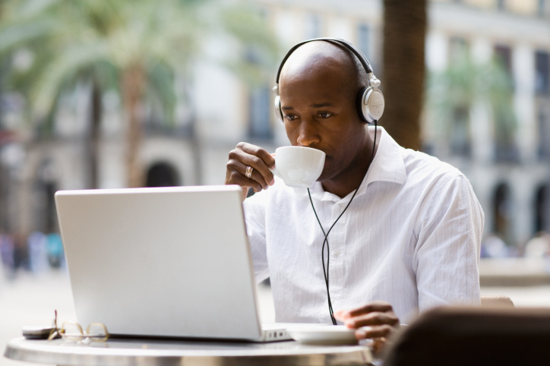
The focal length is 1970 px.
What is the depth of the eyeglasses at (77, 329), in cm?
321.8
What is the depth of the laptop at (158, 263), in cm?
308.4
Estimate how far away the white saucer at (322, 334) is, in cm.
305.4
